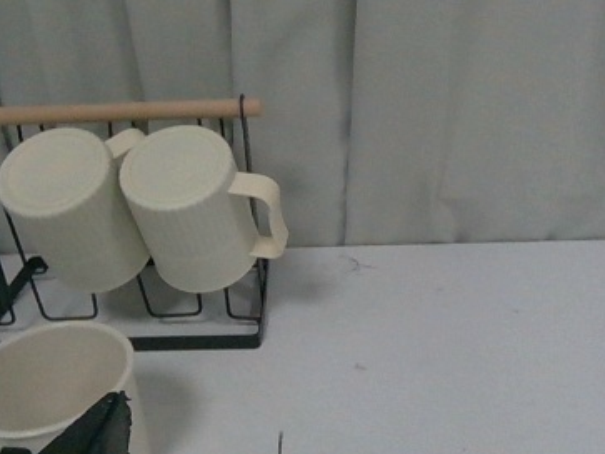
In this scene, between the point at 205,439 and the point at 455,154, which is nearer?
the point at 205,439

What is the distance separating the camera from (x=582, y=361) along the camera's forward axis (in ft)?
1.598

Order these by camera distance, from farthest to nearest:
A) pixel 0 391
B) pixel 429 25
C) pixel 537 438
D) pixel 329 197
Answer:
pixel 329 197 > pixel 429 25 > pixel 537 438 > pixel 0 391

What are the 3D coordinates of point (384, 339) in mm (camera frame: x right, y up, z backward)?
(64, -88, -517)

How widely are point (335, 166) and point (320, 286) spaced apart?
0.106m

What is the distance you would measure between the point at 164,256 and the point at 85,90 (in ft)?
0.570

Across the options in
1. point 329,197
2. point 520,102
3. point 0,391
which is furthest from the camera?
point 329,197

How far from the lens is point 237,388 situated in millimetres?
476

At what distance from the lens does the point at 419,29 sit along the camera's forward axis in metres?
0.502

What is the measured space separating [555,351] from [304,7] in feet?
1.061

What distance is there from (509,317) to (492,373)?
0.231 feet

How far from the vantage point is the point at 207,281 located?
0.475m

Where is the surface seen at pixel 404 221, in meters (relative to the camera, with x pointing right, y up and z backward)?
(0.096, 0.005, -0.621)

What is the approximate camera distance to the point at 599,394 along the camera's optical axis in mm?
455

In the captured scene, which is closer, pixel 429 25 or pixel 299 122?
pixel 429 25

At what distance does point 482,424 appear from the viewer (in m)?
0.436

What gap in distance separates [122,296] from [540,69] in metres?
0.390

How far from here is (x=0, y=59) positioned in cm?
55.2

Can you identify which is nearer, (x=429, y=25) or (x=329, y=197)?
(x=429, y=25)

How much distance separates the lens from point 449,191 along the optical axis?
1.960 feet

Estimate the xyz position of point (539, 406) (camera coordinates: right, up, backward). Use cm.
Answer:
(16.3, -12.3, -44.8)

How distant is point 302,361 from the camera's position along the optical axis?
1.636ft

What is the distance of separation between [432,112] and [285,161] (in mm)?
131
